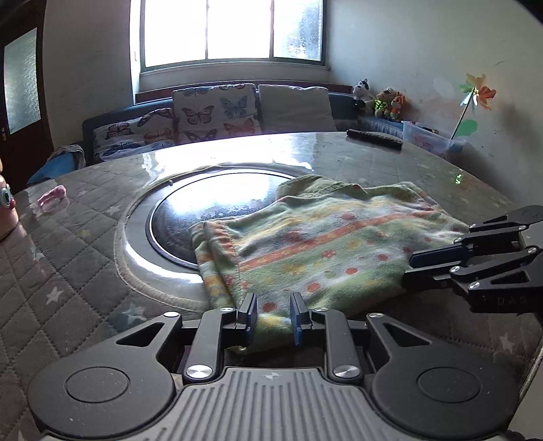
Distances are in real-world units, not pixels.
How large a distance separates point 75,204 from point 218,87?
1600 millimetres

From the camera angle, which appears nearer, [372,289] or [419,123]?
[372,289]

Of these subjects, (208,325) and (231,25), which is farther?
(231,25)

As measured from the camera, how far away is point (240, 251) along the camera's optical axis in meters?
0.225

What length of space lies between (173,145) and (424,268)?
5.709 feet

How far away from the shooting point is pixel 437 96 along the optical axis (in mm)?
1393

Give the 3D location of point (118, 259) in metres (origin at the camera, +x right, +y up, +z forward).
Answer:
(-0.167, -0.022, 0.233)

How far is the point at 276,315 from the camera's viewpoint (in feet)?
0.564

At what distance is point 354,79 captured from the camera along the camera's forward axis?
7.168ft

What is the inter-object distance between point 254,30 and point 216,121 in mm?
1556

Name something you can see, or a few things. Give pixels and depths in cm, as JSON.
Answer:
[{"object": "worktop", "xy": [68, 271], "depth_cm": 21.0}, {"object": "round inset plate", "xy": [176, 217], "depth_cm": 30.5}, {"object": "garment", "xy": [316, 244], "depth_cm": 23.0}]

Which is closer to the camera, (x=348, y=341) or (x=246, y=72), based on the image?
(x=348, y=341)

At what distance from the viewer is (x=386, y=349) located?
0.069 m

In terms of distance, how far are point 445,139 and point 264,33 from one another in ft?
7.339

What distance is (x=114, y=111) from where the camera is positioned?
1.430 m

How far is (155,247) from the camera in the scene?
0.842ft

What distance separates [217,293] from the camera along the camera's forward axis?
0.194m

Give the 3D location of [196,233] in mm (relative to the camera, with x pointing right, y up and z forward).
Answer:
(-82, 6, 261)
